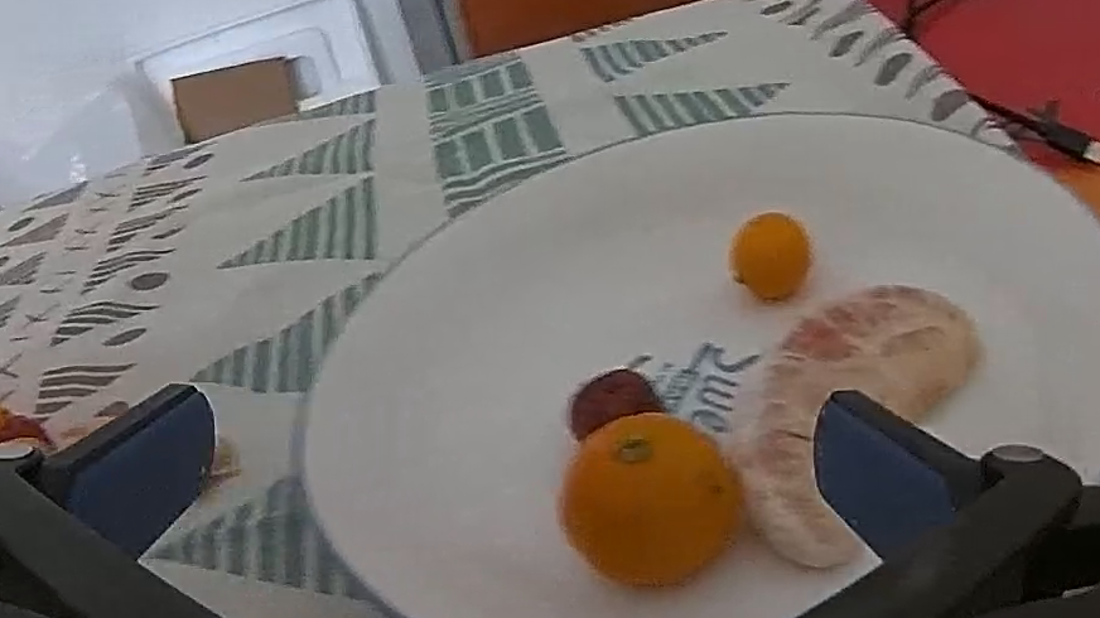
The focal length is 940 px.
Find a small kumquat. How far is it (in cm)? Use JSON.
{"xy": [770, 255], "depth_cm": 26.1}
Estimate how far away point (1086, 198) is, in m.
0.28
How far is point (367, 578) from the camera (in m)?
0.17
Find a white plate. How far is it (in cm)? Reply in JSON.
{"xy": [925, 170], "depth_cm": 25.6}
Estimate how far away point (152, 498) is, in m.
0.11
